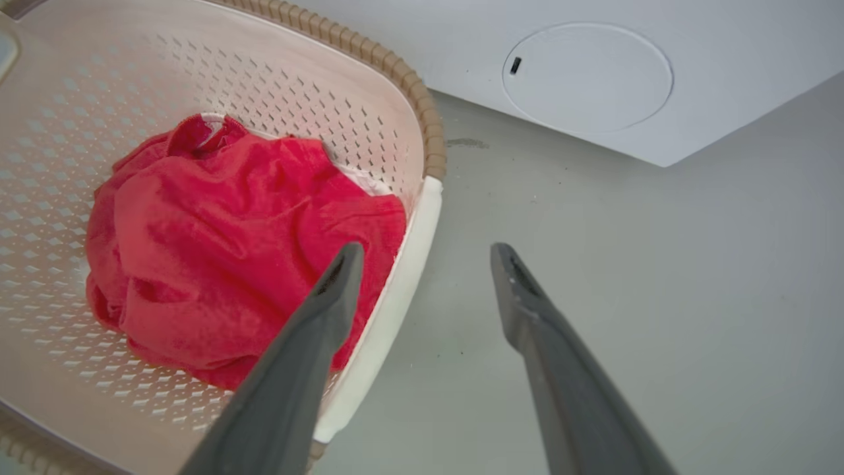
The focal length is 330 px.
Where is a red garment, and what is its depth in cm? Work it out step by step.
Position in the image: (227, 216)
Edges: (194, 375), (274, 140)
Span in the image = sqrt((274 - 194)^2 + (375 - 140)^2) = 248 px
True span ≈ 21.4 cm
Distance = focal length * true span / span in the image = 330 * 21.4 / 248 = 28.5 cm
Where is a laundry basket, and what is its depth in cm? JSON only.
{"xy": [119, 64], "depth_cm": 26.5}
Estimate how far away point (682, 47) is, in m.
0.20
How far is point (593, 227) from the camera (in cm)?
33.6
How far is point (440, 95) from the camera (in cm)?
36.7
